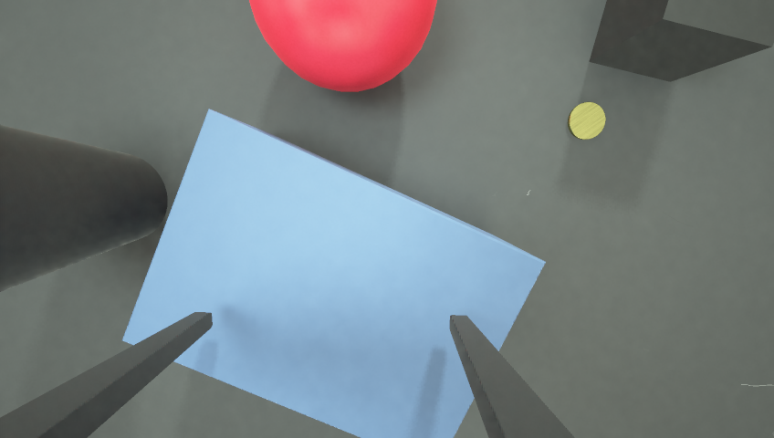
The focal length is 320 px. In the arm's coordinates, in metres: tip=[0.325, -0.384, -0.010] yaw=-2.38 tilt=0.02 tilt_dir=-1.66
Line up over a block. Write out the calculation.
Block: pixel (681, 35)
Where the gripper would land: (335, 308)
Offset right in the image ≈ 0.137 m
Offset up in the image ≈ 0.104 m
Image right, in the arm's axes = (cos(yaw), sin(yaw)) = (cos(-2.38), sin(-2.38)) = (-0.724, -0.690)
Image up, in the arm's axes = (-sin(yaw), cos(yaw)) = (0.690, -0.724)
Move = offset right × image right + offset up × image up = 0.137 × (-0.724, -0.690) + 0.104 × (0.690, -0.724) = (-0.027, -0.170) m
New position = tip + move = (0.325, -0.384) + (-0.027, -0.170) = (0.298, -0.554) m
Distance to move = √((-0.027)² + (-0.170)²) = 0.172 m
Lined up before the move (within 0.02 m)? 0.172 ≥ 0.02, so no
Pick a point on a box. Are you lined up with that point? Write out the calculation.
Box: pixel (326, 286)
Where the gripper would land: (335, 308)
Offset right in the image ≈ -0.003 m
Offset up in the image ≈ 0.008 m
Image right, in the arm's axes = (cos(yaw), sin(yaw)) = (cos(-2.38), sin(-2.38)) = (-0.724, -0.690)
Image up, in the arm's axes = (-sin(yaw), cos(yaw)) = (0.690, -0.724)
Move = offset right × image right + offset up × image up = -0.003 × (-0.724, -0.690) + 0.008 × (0.690, -0.724) = (0.008, -0.004) m
New position = tip + move = (0.325, -0.384) + (0.008, -0.004) = (0.333, -0.388) m
Distance to move = √(0.008² + (-0.004)²) = 0.009 m
Lined up (within 0.02 m)? 0.009 < 0.02, so yes
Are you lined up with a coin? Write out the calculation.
Coin: pixel (586, 120)
Where the gripper would land: (335, 308)
Offset right in the image ≈ 0.124 m
Offset up in the image ≈ 0.078 m
Image right, in the arm's axes = (cos(yaw), sin(yaw)) = (cos(-2.38), sin(-2.38)) = (-0.724, -0.690)
Image up, in the arm's axes = (-sin(yaw), cos(yaw)) = (0.690, -0.724)
Move = offset right × image right + offset up × image up = 0.124 × (-0.724, -0.690) + 0.078 × (0.690, -0.724) = (-0.036, -0.142) m
New position = tip + move = (0.325, -0.384) + (-0.036, -0.142) = (0.289, -0.526) m
Distance to move = √((-0.036)² + (-0.142)²) = 0.146 m
Lined up (within 0.02 m)? 0.146 ≥ 0.02, so no
